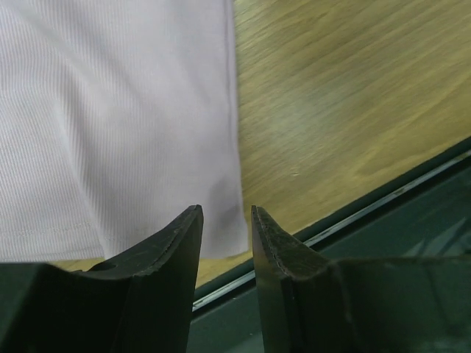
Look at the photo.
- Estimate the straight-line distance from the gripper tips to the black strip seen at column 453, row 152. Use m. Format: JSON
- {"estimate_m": 0.163}
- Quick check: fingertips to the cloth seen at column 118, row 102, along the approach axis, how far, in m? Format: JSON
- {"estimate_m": 0.052}
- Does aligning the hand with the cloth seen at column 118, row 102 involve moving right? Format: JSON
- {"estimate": false}
